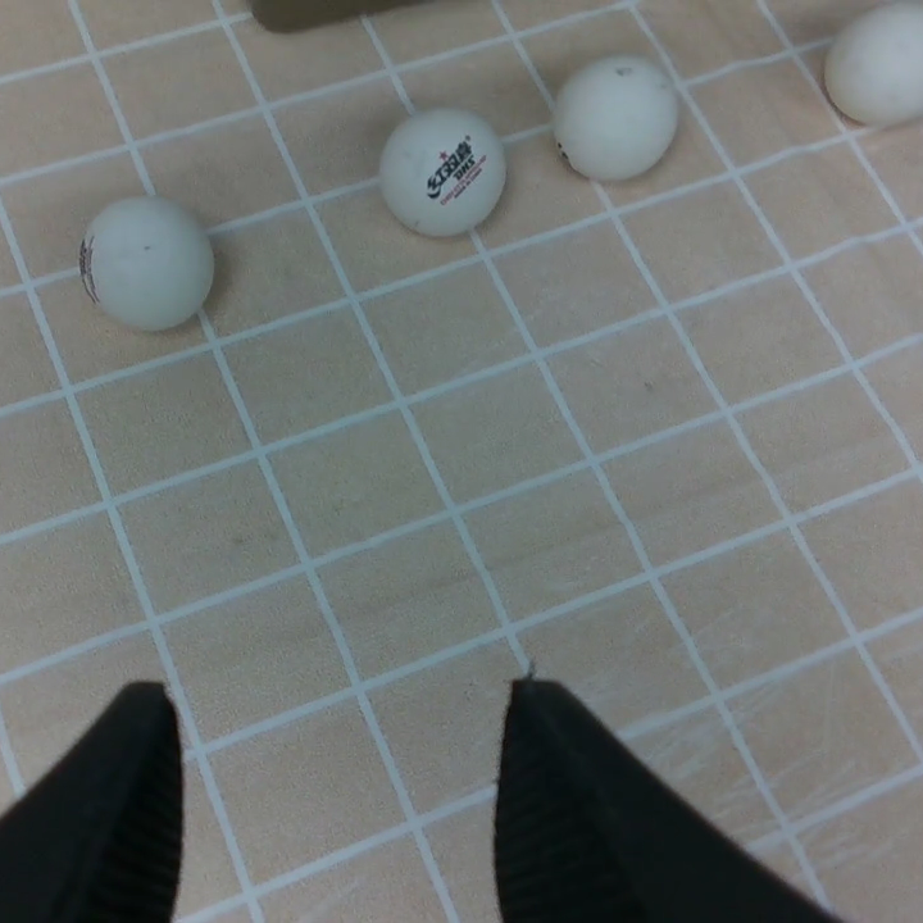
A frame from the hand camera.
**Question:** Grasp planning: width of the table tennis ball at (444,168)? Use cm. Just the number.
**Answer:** 3.9

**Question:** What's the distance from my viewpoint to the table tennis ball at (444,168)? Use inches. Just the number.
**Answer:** 13.9

